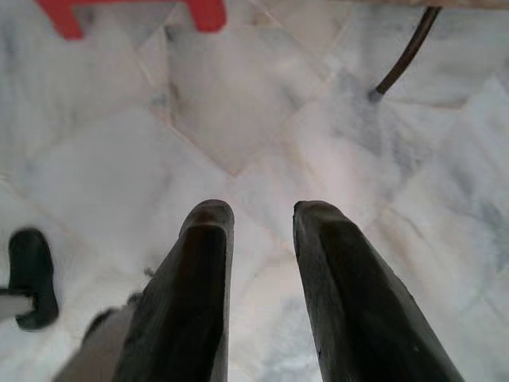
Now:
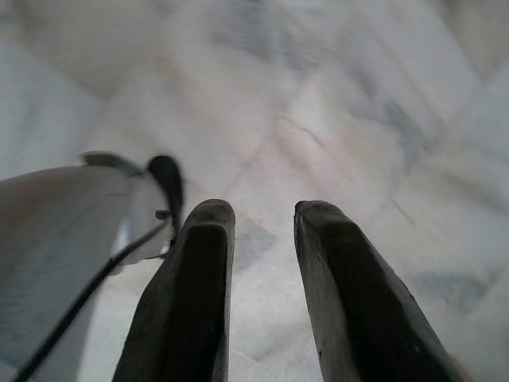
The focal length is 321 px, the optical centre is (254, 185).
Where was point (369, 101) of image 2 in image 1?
[466, 199]
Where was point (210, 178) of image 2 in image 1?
hidden
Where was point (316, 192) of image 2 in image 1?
[412, 279]
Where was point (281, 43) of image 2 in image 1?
[391, 141]
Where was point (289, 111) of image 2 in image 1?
[394, 202]
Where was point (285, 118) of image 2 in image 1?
[389, 207]
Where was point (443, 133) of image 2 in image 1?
out of view
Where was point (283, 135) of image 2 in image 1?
[386, 223]
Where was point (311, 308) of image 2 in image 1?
on the gripper
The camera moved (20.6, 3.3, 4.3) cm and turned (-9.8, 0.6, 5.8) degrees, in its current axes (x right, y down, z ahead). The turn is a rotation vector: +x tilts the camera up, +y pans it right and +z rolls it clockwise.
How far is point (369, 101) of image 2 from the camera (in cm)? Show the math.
In image 1: (466, 199)
Lens distortion: small
With the camera's turn undone = (466, 199) rotated by (9.8, -0.6, -5.8) degrees = (461, 122)
Parallax in x = 461 - 369 = 92 px
Pixels from centre = 461 - 254 = 207 px
Depth = (focal length × move right - pixels from centre × move ahead) / parallax = (321 × 20.6 - 207 × 4.3) / 92 = (6612.6 - 890.1) / 92 = 5722.5 / 92 = 62.2 cm
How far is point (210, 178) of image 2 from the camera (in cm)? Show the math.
In image 1: hidden, so can't triangulate
Depth ≈ 59.7 cm
